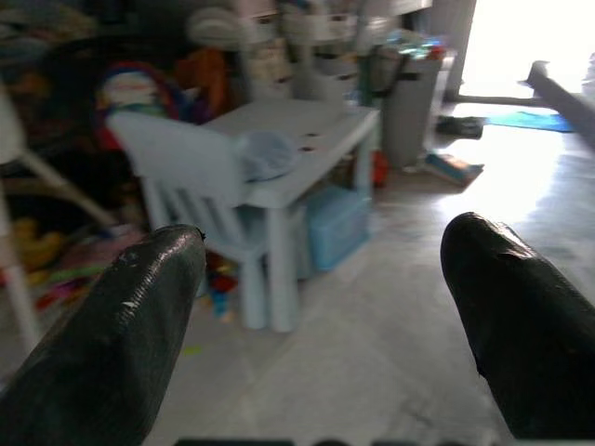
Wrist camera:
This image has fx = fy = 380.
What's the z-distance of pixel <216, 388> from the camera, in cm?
91.7cm.

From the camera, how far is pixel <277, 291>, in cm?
98.0cm.

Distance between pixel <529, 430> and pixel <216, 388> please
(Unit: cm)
96.0cm.

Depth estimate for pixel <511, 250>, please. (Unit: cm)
7.6cm.

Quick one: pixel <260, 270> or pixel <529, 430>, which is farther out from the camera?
Pixel <260, 270>.

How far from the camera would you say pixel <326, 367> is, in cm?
94.3cm.

